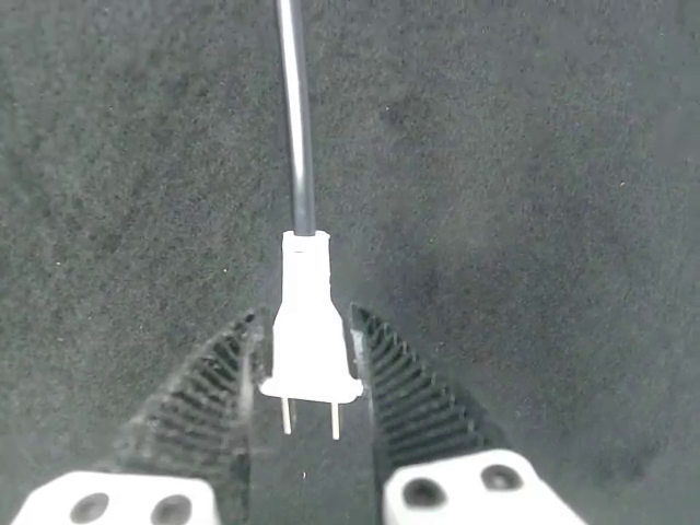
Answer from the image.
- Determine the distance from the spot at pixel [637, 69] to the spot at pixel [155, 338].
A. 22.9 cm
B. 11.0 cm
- A. 22.9 cm
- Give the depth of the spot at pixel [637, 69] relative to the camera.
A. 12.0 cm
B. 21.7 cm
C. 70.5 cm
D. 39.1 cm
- B. 21.7 cm
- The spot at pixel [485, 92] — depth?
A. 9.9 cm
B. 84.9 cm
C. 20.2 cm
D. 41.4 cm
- C. 20.2 cm
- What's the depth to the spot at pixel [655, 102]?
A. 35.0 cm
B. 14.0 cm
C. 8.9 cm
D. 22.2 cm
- D. 22.2 cm
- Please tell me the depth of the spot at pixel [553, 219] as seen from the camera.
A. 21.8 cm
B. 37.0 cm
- A. 21.8 cm
